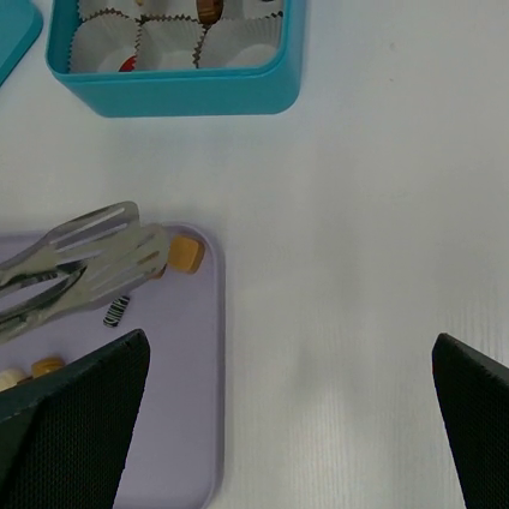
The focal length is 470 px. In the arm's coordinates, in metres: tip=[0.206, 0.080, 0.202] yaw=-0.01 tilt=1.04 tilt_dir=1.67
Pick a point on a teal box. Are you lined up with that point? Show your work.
Teal box: pixel (177, 90)
Spot straight below the gripper: (342, 352)
Offset right in the image ≈ -0.116 m
Offset up in the image ≈ 0.189 m
Image right, in the arm's axes = (cos(yaw), sin(yaw)) = (cos(-0.01), sin(-0.01)) = (1.000, -0.010)
Image up, in the arm's axes = (-sin(yaw), cos(yaw)) = (0.010, 1.000)
Move = offset right × image right + offset up × image up = -0.116 × (1.000, -0.010) + 0.189 × (0.010, 1.000) = (-0.114, 0.190) m
New position = tip + move = (0.206, 0.080) + (-0.114, 0.190) = (0.092, 0.270) m
Length of the move = √((-0.114)² + 0.190²) = 0.222 m
Lined up (within 0.02 m)? 0.222 ≥ 0.02, so no
